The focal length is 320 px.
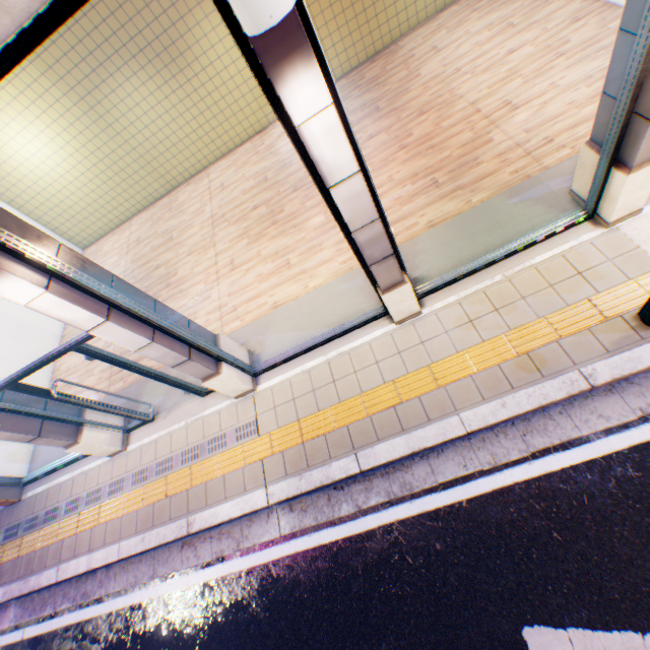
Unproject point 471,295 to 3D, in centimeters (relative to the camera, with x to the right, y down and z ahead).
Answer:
(204, -42, 451)

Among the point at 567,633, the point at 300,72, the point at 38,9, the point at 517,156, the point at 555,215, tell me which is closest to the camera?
the point at 38,9

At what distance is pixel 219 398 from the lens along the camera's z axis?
5.59 metres

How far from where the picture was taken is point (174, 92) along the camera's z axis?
314 inches

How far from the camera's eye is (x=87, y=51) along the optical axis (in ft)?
23.1

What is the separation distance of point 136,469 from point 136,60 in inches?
343

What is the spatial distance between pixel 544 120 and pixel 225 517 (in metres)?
7.87

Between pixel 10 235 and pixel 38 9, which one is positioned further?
pixel 10 235

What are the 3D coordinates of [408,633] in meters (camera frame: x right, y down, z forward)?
(0.88, 3.23, 3.40)

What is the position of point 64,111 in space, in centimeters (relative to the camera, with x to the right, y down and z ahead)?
(-621, -509, 774)

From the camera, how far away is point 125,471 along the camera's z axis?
5.75m

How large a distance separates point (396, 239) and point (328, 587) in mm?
5009

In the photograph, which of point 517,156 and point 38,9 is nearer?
point 38,9

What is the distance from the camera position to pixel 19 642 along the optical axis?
211 inches

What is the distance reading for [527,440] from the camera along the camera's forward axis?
3.69 metres

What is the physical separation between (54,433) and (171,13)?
28.0 feet

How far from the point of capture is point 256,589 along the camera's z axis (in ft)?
13.8

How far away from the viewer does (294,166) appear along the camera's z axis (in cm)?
779

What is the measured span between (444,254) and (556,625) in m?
4.34

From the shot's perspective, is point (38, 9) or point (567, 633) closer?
point (38, 9)

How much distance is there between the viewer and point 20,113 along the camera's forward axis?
24.8ft

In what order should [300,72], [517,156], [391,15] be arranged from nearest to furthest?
1. [300,72]
2. [517,156]
3. [391,15]

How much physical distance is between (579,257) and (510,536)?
11.2ft
